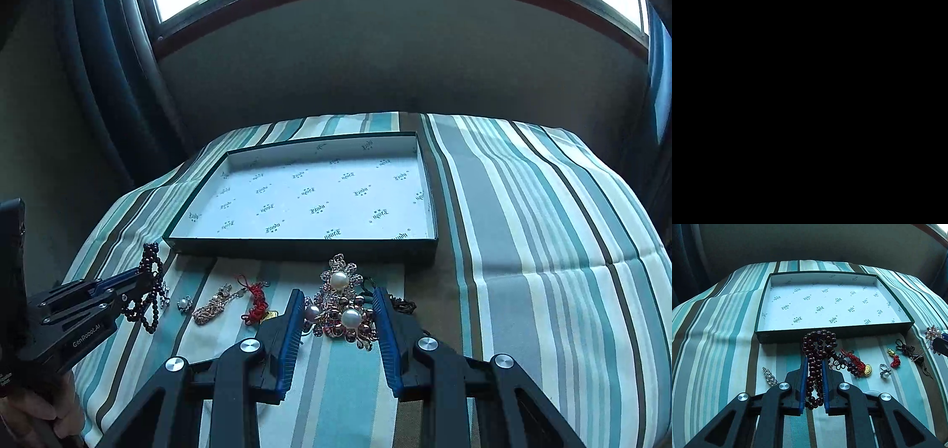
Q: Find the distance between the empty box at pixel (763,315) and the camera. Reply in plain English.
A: Looks like 256 millimeters.
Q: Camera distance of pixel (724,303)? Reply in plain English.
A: I'd say 300 millimeters.
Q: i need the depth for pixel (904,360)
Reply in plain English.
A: It's about 214 millimeters away.
